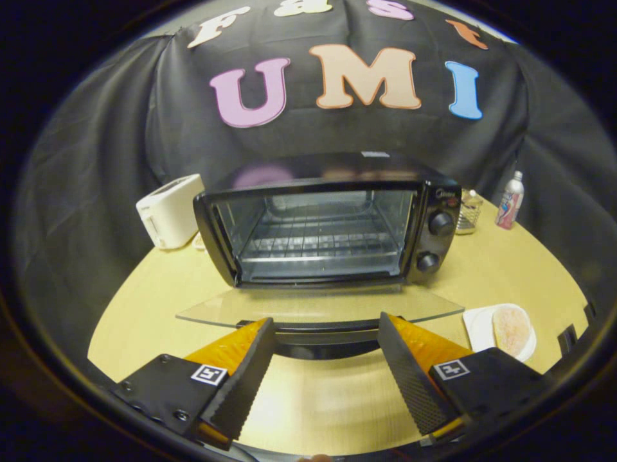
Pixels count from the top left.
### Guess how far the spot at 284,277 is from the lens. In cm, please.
Looks like 30.3 cm.

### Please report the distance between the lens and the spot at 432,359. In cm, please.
Maybe 6.7 cm.

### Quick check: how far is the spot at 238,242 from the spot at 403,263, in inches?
roughly 9.7 in

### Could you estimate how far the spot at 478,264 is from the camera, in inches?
Approximately 12.2 in.

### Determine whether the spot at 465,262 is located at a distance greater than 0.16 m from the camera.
Yep

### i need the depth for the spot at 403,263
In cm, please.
The depth is 27.9 cm.

